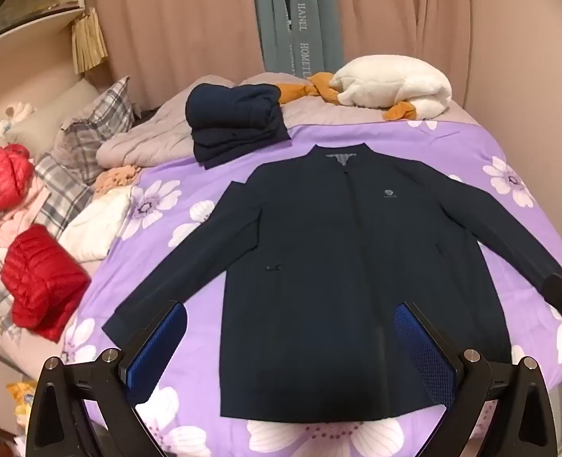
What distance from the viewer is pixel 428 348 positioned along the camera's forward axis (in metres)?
0.07

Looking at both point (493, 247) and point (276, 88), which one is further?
point (276, 88)

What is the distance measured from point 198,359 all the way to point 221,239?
237 millimetres

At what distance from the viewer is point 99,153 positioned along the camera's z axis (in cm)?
80.0

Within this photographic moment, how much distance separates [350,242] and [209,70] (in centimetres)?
137.3

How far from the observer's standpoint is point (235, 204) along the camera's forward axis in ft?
1.84

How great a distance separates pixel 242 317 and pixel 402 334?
0.33m

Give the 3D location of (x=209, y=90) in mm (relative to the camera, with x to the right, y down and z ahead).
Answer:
(-244, -458, 702)

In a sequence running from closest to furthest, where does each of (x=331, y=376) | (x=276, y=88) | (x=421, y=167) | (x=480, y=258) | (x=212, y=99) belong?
1. (x=331, y=376)
2. (x=480, y=258)
3. (x=421, y=167)
4. (x=212, y=99)
5. (x=276, y=88)

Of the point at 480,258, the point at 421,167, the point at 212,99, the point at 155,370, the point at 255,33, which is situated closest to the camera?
the point at 155,370

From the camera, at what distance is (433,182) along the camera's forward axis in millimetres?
535

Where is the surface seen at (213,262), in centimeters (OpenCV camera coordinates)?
(-13.1, 6.5, 45.7)

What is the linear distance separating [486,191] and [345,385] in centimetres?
59.3

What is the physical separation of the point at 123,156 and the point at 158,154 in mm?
172

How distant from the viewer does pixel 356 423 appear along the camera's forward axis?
24.6 cm

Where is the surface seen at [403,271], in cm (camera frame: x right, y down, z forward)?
(21.6, 7.7, 39.1)

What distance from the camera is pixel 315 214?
1.719 ft

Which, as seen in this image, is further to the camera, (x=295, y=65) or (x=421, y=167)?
(x=295, y=65)

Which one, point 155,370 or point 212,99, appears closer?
point 155,370

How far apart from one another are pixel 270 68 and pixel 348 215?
1163mm

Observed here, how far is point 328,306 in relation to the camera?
37.5cm

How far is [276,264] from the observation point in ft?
1.48

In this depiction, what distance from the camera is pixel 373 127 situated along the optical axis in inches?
28.27
